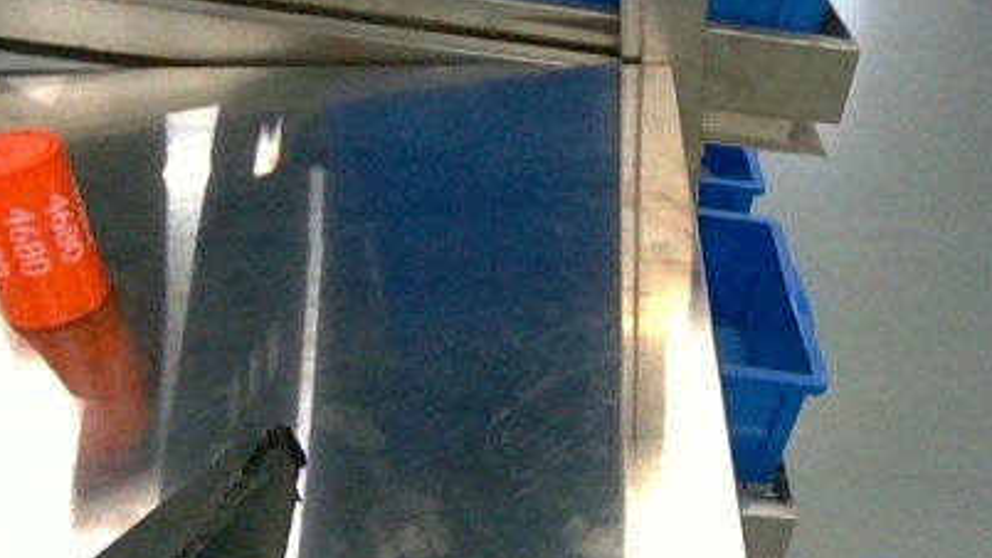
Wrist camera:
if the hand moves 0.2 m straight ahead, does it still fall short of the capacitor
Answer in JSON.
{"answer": true}

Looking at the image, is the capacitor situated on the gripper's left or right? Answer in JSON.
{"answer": "left"}

